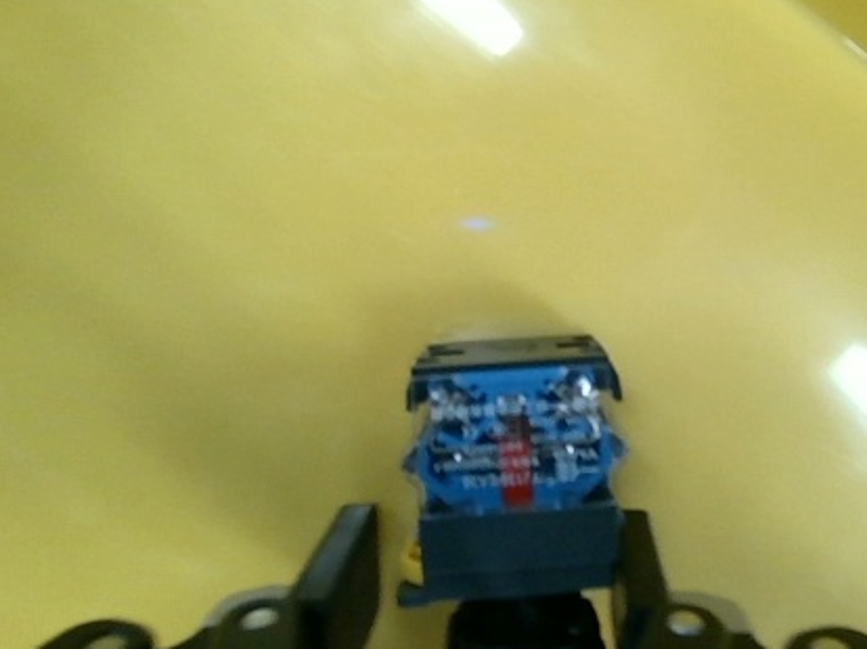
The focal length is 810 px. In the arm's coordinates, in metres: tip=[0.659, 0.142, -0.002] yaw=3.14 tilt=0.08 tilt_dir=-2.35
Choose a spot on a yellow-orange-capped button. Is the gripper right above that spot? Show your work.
Yellow-orange-capped button: pixel (505, 463)
Where the gripper would land: (498, 553)
Offset right in the image: about 0.002 m
Offset up in the image: about 0.029 m
Image right, in the arm's axes = (cos(yaw), sin(yaw)) = (cos(3.14), sin(3.14)) = (-1.000, 0.002)
Image up, in the arm's axes = (-sin(yaw), cos(yaw)) = (-0.002, -1.000)
Move = offset right * image right + offset up * image up = 0.002 * (-1.000, 0.002) + 0.029 * (-0.002, -1.000) = (-0.002, -0.029) m
New position = tip + move = (0.659, 0.142) + (-0.002, -0.029) = (0.657, 0.113) m
Length of the move = sqrt((-0.002)^2 + (-0.029)^2) = 0.029 m
Lined up (within 0.02 m)? 0.029 >= 0.02, so no
